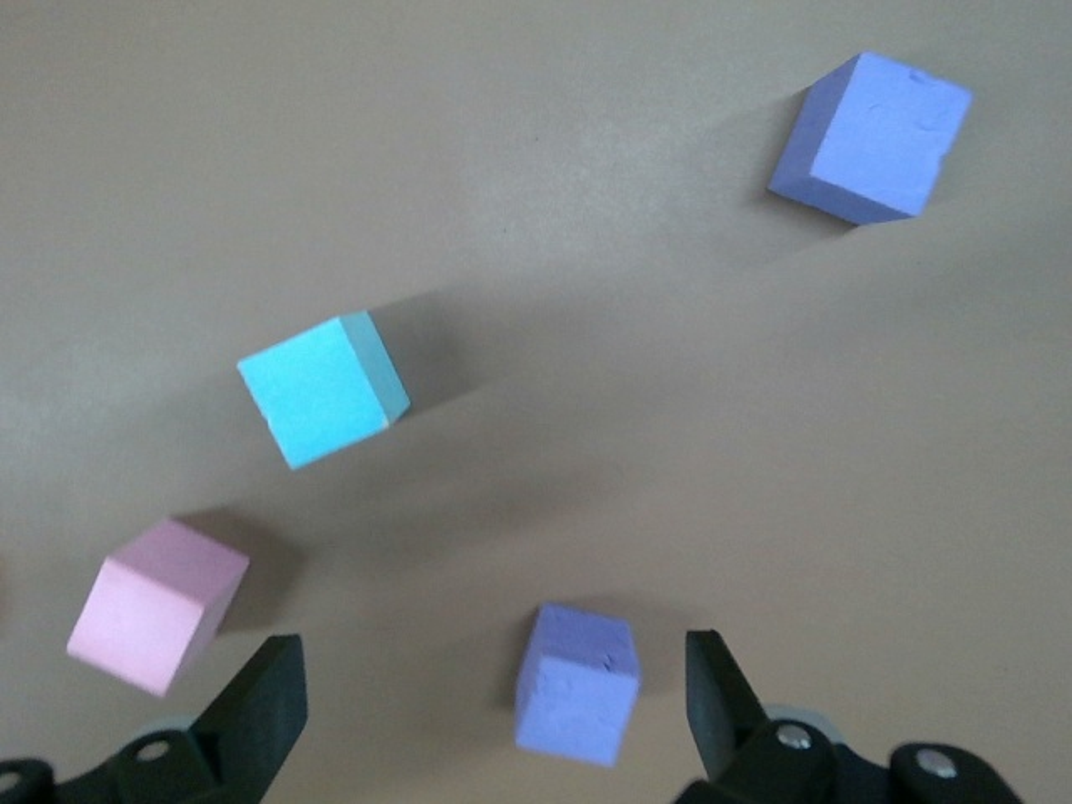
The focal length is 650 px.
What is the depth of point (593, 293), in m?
0.379
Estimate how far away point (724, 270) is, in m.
0.376
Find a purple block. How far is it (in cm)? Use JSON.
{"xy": [578, 680], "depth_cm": 36.7}
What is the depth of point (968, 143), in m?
0.363
